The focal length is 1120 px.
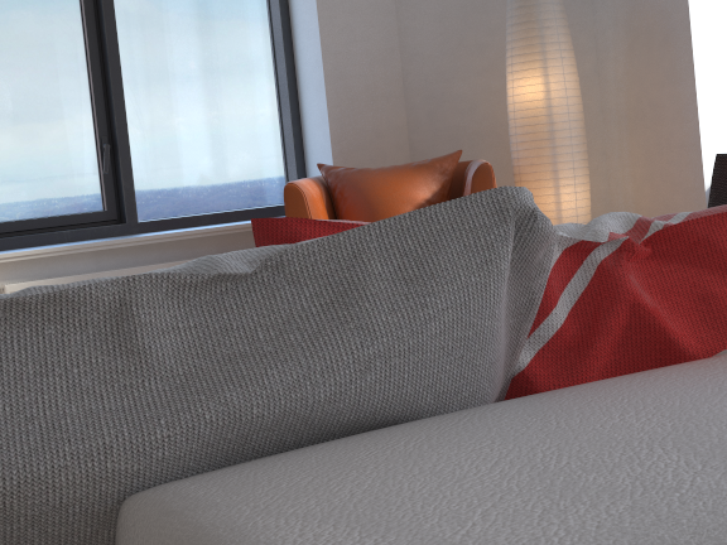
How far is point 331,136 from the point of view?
5644 mm

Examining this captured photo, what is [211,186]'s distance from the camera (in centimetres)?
585

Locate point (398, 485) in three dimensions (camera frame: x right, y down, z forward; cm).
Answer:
(1, 9, 47)

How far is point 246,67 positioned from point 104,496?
217 inches

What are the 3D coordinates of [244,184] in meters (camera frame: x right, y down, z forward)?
(-0.64, -0.47, 5.94)

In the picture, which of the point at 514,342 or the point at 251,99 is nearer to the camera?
the point at 514,342

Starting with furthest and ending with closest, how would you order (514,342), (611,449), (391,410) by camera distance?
(514,342) → (391,410) → (611,449)

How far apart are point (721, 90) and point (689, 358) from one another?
454 cm

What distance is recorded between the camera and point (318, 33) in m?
5.59

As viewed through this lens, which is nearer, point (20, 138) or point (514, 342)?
point (514, 342)

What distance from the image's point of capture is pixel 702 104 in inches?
195

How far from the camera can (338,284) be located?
626 mm

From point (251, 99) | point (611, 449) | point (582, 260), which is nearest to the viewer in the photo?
point (611, 449)

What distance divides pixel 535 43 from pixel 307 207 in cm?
136

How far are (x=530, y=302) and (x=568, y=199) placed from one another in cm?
450

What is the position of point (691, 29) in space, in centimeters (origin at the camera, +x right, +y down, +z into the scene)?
(143, -106, 492)

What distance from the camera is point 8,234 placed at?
537cm

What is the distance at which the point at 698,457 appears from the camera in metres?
0.47

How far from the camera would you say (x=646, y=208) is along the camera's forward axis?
17.5ft

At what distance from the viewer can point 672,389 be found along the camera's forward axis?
0.59 m

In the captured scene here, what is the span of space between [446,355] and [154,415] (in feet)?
0.56

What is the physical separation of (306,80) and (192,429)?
5.36 metres

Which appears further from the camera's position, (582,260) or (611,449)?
(582,260)
